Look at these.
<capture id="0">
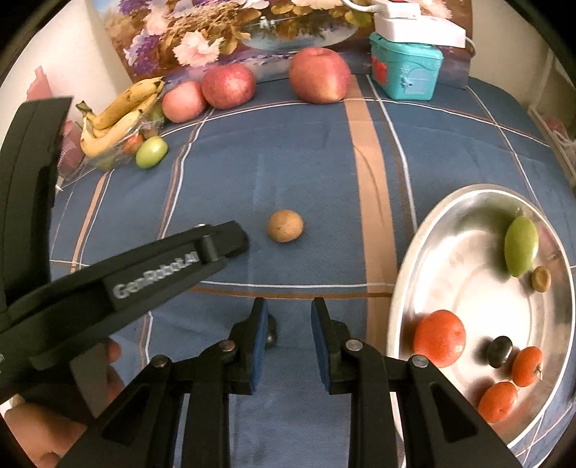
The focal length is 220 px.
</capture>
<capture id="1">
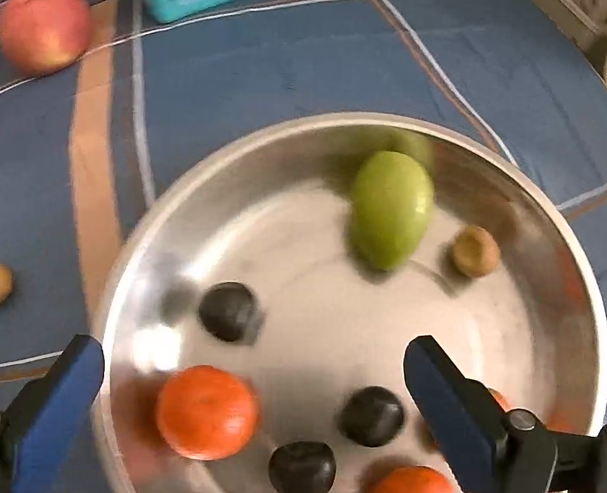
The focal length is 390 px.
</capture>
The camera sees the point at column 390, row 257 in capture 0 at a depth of 15.1 cm.
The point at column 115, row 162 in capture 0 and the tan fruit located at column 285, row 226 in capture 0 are 34.8 cm apart.
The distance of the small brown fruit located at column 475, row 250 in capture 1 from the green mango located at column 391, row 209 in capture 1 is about 4.6 cm.
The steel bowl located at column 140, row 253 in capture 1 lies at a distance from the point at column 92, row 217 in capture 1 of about 5.8 cm.
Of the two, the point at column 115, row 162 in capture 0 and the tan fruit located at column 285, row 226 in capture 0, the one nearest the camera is the tan fruit located at column 285, row 226 in capture 0.
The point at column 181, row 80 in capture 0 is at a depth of 26.3 cm.
